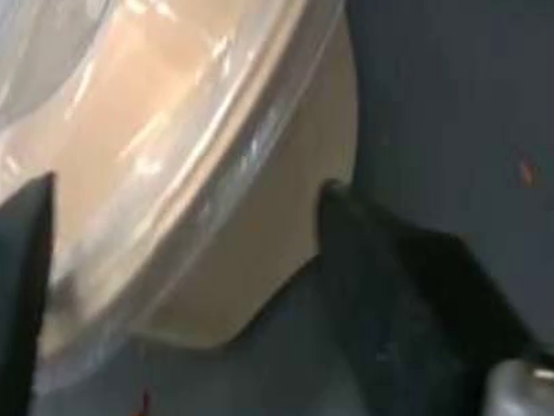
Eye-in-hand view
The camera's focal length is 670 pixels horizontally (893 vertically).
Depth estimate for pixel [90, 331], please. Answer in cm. Depth: 11.7 cm.
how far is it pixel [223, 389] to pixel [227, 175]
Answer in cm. Best guess: 7.4 cm.
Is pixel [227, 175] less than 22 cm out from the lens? yep
